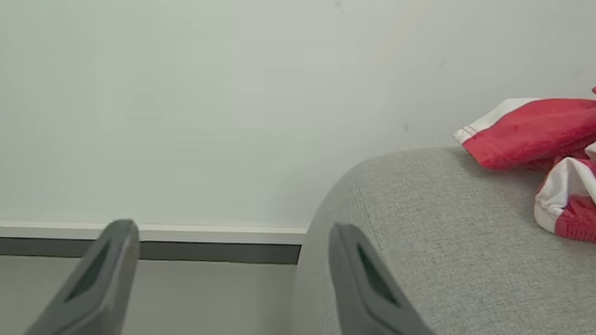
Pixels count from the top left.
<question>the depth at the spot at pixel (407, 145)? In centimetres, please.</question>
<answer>73.0 centimetres from the camera.</answer>
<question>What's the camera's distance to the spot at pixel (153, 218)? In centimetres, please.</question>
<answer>Roughly 76.0 centimetres.</answer>
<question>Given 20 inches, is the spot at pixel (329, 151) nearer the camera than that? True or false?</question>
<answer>False</answer>
